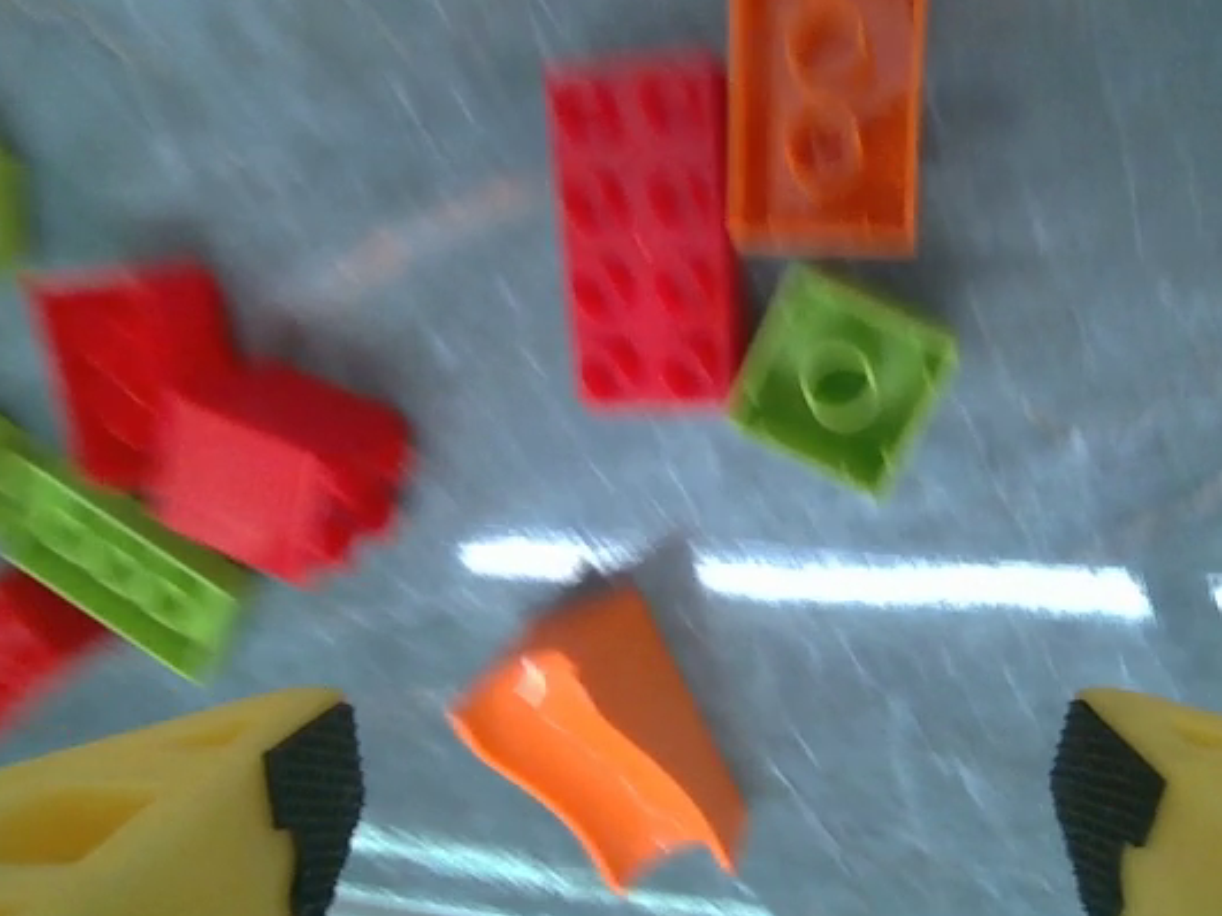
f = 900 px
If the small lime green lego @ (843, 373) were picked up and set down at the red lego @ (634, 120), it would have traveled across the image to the left.
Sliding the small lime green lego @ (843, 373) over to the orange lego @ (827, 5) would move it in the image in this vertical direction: up.
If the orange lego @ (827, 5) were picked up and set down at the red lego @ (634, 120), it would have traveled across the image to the left.
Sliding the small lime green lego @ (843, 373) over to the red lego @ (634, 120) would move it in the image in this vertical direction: up.
